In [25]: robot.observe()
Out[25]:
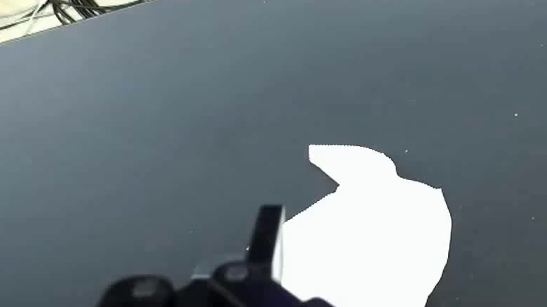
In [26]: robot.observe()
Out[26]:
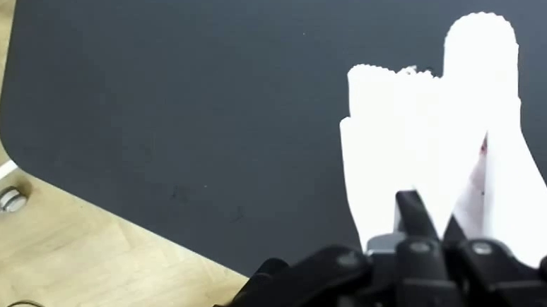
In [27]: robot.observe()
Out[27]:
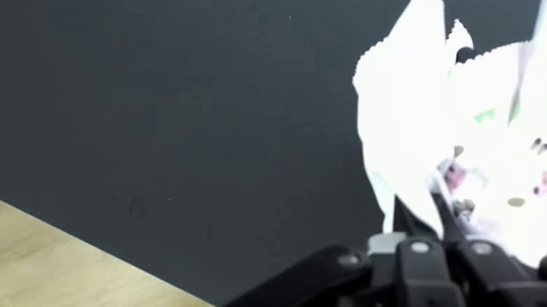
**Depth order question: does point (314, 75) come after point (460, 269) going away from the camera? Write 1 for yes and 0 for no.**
1

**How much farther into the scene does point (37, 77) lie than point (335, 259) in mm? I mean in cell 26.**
469

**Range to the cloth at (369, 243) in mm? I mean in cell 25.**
545

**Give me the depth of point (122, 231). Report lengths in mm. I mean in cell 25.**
552

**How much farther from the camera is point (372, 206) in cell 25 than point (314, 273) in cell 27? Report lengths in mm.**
426

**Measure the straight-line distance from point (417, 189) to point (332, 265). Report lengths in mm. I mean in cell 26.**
74

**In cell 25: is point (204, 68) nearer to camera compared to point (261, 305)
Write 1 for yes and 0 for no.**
0

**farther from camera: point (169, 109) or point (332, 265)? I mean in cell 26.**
point (169, 109)

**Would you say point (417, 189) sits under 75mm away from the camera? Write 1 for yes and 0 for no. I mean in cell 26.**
0

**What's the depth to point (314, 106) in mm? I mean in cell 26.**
493

